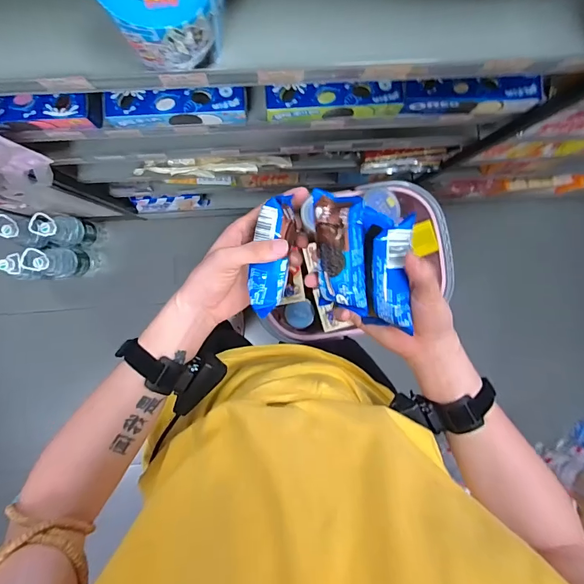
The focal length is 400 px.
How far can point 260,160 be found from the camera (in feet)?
3.088

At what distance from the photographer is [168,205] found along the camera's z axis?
136.6 centimetres

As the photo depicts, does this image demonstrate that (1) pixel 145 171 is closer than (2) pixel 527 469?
No

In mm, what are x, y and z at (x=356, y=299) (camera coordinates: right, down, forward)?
(62, 5, 396)

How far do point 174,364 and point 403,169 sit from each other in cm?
76.8

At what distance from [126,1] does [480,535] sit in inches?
21.15

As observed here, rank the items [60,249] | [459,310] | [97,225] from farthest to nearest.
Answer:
[459,310], [97,225], [60,249]

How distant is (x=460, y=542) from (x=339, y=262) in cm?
22.2

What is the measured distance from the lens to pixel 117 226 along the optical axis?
1.526m

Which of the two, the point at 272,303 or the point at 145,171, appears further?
the point at 145,171

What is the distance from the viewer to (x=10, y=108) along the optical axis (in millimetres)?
547

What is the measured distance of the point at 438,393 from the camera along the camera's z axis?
0.447 metres

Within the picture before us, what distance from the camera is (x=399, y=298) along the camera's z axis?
0.397 metres

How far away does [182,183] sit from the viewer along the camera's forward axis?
110.7 cm

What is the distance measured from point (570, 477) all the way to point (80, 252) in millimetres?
1940

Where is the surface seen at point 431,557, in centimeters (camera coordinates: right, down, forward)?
(8.2, 15.6, 25.8)

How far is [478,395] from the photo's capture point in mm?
444

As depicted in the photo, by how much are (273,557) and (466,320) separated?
2359 mm

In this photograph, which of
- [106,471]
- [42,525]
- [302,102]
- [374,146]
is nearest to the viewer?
[42,525]

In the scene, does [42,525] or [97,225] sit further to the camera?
[97,225]

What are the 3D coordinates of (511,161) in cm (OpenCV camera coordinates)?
(57.0, -34.5, 103.9)

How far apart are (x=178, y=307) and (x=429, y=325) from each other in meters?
0.258

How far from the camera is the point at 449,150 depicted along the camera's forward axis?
95.5 cm
